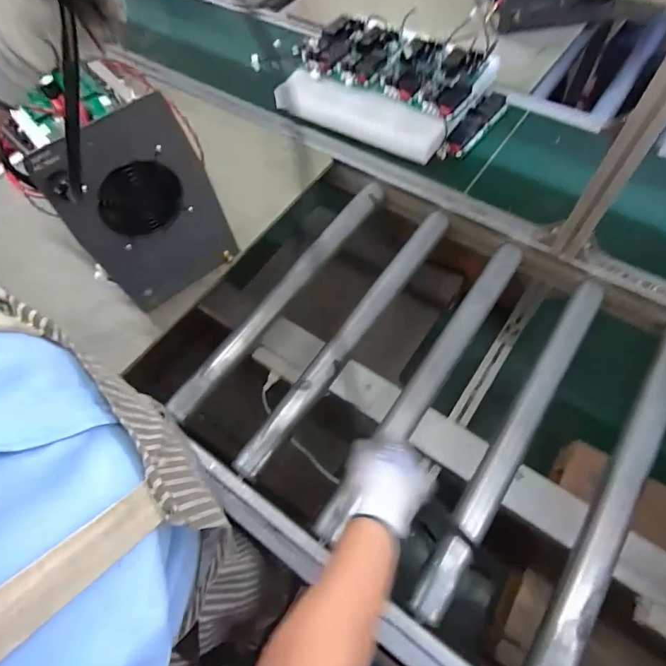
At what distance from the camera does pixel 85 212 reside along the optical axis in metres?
0.55

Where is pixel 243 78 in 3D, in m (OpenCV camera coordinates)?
(-0.237, -0.678, 1.115)

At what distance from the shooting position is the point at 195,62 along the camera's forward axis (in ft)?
3.77

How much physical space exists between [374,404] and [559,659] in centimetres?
50.8

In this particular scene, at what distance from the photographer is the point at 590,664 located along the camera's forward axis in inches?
36.68

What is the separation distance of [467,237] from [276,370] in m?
0.49

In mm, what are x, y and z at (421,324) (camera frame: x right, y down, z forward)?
(311, -29, 1427)

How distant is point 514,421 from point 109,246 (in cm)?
64.3

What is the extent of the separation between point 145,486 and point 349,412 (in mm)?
853

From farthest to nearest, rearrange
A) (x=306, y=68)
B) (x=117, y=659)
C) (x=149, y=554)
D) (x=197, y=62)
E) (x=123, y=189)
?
1. (x=197, y=62)
2. (x=306, y=68)
3. (x=123, y=189)
4. (x=149, y=554)
5. (x=117, y=659)

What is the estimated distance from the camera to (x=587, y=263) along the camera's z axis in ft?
2.30

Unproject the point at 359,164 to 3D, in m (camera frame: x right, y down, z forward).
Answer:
(0.057, -0.350, 0.861)

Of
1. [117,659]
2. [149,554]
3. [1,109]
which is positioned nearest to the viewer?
[117,659]

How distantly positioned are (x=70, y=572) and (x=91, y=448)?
0.237 feet

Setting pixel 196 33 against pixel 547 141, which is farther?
pixel 196 33

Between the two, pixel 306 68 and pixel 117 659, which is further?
pixel 306 68

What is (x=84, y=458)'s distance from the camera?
240 millimetres

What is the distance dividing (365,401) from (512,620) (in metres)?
0.64

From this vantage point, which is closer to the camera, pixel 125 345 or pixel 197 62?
pixel 125 345

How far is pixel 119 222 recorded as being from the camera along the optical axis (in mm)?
592

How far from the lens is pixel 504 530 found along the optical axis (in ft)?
3.69

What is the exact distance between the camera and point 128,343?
27.67 inches

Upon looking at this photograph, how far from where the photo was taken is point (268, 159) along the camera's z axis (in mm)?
933
